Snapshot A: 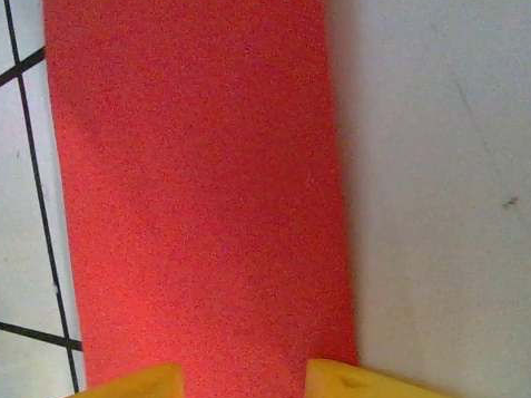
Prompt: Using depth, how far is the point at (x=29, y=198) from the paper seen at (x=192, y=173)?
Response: 3.6 inches

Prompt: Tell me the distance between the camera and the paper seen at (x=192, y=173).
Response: 4.0 inches

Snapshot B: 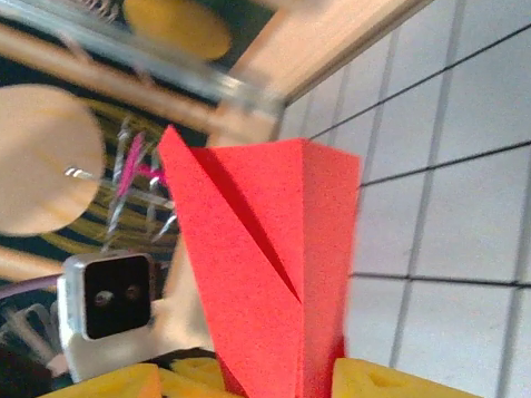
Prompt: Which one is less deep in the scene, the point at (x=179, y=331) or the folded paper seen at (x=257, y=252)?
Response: The folded paper seen at (x=257, y=252)

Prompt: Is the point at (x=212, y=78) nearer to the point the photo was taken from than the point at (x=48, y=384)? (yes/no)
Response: No

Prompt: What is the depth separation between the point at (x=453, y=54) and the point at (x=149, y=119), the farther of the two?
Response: 14.4 inches

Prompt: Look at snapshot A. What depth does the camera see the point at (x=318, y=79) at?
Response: 3.2 inches

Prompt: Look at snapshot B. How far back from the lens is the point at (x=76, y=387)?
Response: 2.9 inches

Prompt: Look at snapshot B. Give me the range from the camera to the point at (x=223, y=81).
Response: 32.4 inches

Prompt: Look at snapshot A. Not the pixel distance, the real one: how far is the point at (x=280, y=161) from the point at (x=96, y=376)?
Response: 4.2 inches

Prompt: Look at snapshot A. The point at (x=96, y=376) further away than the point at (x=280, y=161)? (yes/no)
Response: Yes

